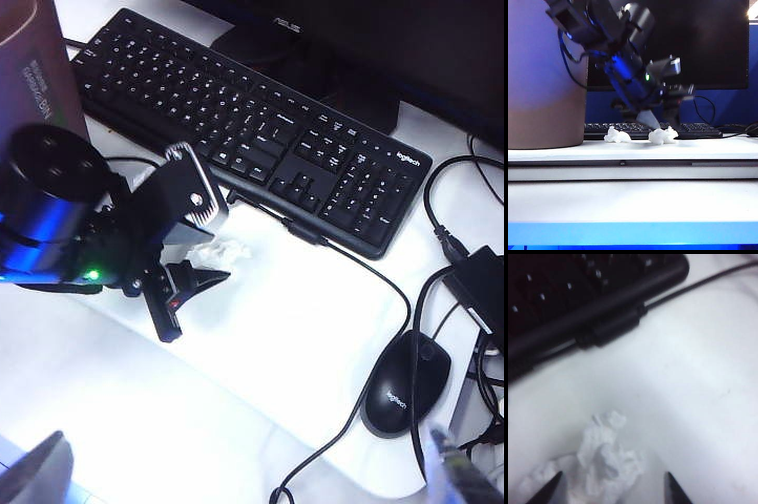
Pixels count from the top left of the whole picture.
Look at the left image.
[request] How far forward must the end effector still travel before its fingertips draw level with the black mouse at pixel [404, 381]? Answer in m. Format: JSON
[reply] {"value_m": 0.248}
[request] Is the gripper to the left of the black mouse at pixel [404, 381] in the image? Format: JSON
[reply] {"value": true}
